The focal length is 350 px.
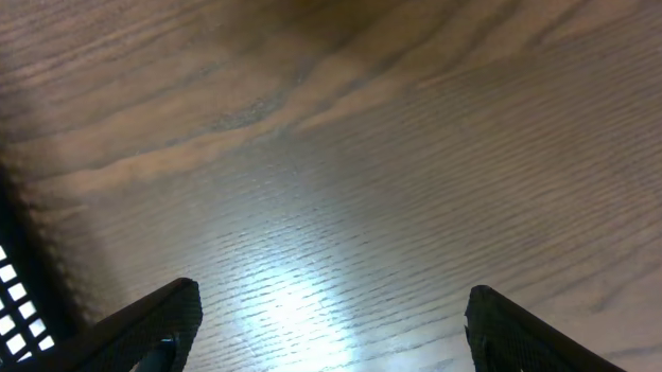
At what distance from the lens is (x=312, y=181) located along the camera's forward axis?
21.3 centimetres

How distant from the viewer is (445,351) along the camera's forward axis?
236 mm

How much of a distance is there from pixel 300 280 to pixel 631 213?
0.216 m

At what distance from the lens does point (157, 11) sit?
19.3cm

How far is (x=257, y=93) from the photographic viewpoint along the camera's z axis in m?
0.202

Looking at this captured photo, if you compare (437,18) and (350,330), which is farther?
(350,330)

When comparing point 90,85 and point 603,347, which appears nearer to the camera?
point 90,85

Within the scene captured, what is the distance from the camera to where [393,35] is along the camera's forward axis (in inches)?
7.71

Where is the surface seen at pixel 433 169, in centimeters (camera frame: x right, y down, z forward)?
(6.3, -1.0, 21.1)

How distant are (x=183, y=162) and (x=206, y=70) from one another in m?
0.057

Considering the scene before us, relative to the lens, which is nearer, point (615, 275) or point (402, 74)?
point (402, 74)

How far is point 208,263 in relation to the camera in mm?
223

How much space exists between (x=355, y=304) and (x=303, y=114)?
128 millimetres

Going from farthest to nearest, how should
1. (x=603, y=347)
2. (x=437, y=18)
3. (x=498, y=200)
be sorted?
1. (x=603, y=347)
2. (x=498, y=200)
3. (x=437, y=18)

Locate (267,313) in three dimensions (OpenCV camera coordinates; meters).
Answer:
(-0.042, 0.085, 0.230)

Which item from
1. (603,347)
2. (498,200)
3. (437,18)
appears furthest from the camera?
(603,347)

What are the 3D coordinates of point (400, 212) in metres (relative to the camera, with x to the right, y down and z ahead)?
(0.044, 0.017, 0.216)

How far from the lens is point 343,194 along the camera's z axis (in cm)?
21.4

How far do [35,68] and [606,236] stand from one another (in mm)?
365

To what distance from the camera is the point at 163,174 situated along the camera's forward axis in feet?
0.694

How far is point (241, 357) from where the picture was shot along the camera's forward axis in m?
0.236

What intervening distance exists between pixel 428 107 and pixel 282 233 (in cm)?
11.8

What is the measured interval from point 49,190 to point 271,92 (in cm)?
15.3
